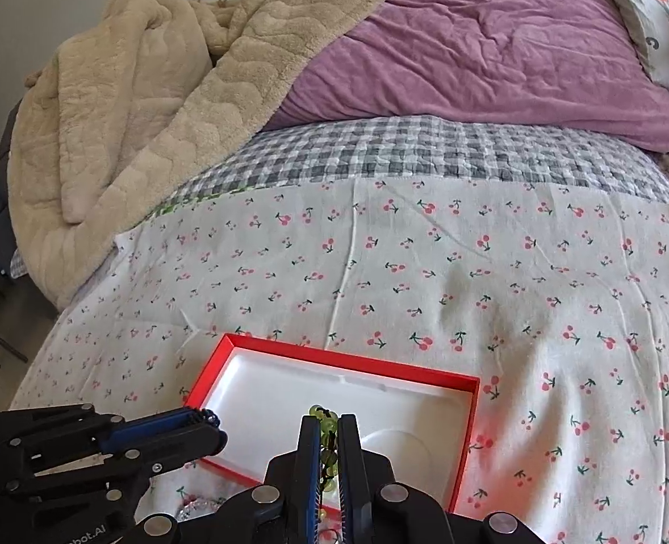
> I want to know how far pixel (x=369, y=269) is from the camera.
33.2 cm.
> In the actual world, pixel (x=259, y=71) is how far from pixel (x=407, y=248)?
44.7 cm.
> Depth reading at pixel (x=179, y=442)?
14.0 cm.
